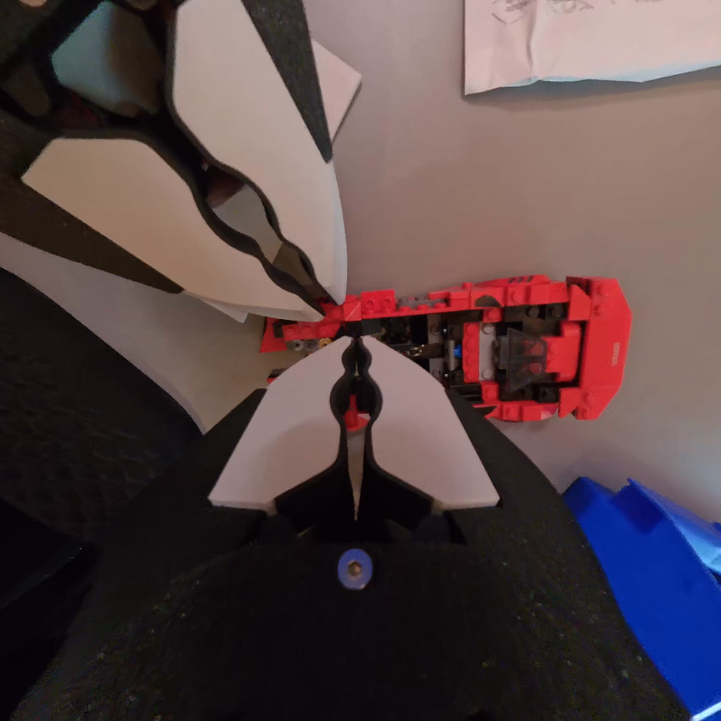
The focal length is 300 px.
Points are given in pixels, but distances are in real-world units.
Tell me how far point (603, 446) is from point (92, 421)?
30.2 centimetres

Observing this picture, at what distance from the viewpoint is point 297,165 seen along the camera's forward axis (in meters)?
0.088

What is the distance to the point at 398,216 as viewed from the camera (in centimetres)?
14.9

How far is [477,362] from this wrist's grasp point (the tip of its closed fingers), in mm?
60

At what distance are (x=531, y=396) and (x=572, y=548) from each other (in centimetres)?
10.2

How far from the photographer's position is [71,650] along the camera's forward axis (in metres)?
0.044

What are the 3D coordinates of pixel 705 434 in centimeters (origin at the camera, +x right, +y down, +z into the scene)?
(20.6, 4.4, 18.1)

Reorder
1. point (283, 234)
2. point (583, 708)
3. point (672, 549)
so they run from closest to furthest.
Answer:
point (583, 708) → point (283, 234) → point (672, 549)

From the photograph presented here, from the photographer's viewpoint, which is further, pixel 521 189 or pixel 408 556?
pixel 521 189

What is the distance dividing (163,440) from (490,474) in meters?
0.181

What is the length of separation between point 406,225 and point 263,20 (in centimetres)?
9.4

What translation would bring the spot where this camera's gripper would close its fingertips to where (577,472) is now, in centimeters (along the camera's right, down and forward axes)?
(14.0, 8.1, 4.9)

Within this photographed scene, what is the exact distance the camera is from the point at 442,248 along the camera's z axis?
15.3cm

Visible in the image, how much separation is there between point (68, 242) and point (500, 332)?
15.9cm

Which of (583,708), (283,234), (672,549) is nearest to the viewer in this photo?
(583,708)

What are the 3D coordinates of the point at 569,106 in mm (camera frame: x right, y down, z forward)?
(92, -111, 132)

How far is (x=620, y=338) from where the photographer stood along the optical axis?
12.7 centimetres

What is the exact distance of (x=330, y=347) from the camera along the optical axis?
0.376 feet

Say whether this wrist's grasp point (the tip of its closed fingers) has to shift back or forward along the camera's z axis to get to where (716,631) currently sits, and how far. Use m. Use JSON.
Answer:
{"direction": "back", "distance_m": 0.037}

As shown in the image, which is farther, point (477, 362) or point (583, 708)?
point (477, 362)

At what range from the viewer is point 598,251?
0.151 m

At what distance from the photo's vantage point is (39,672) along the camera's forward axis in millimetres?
230

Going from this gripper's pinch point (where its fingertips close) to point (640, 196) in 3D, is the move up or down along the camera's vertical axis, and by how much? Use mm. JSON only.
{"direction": "up", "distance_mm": 68}

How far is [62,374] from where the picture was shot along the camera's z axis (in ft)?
0.535

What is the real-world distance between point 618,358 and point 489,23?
0.482 ft

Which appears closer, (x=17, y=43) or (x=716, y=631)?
(x=17, y=43)

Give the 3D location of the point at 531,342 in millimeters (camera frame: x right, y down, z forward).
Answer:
(75, -8, 133)
